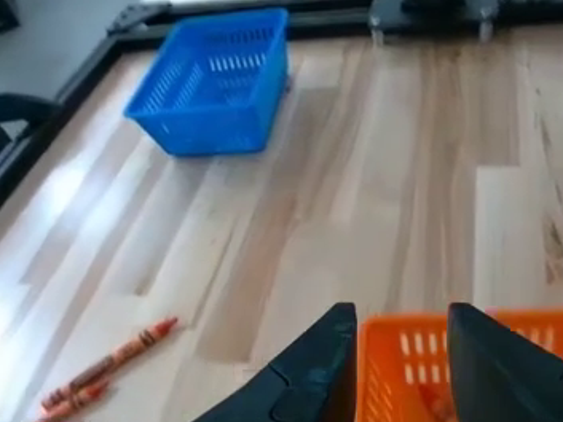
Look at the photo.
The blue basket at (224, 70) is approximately one hundred twenty-three millimetres in width.
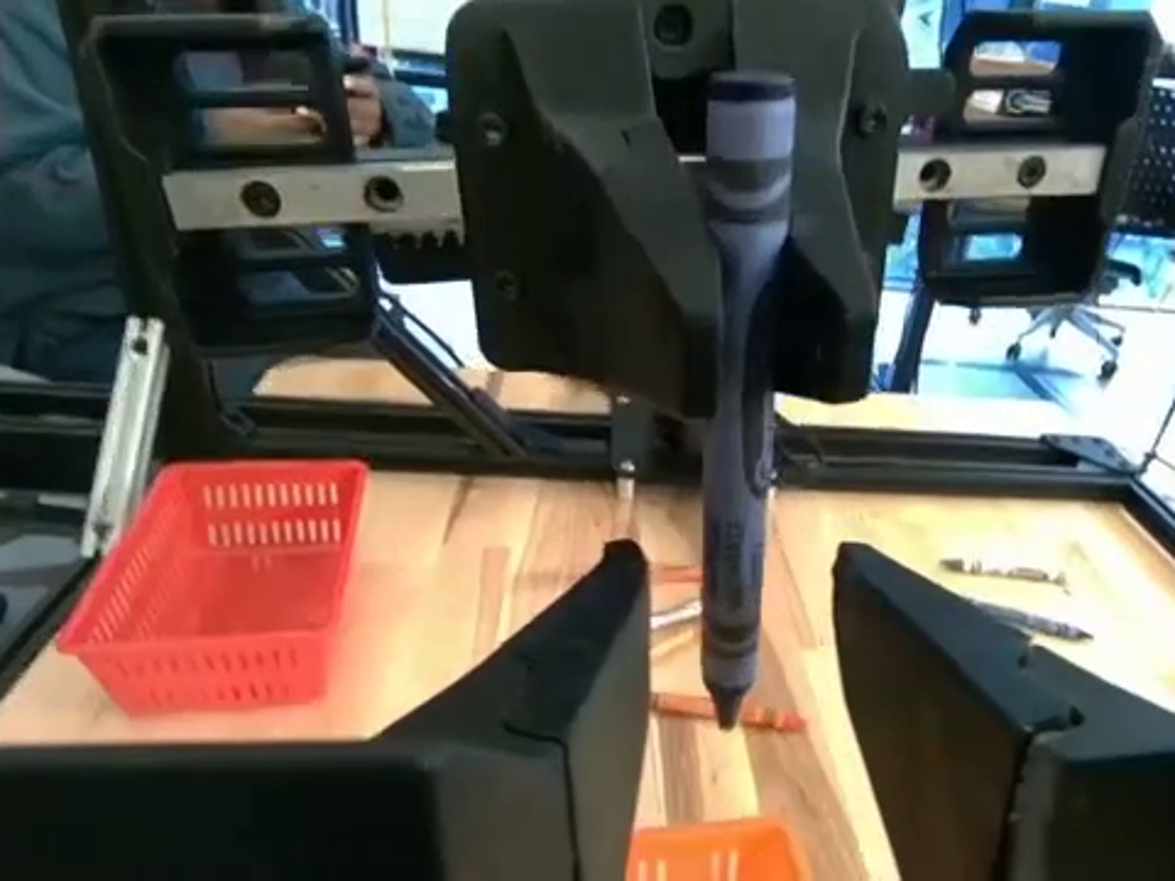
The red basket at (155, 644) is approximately one hundred twenty-eight millimetres in width.
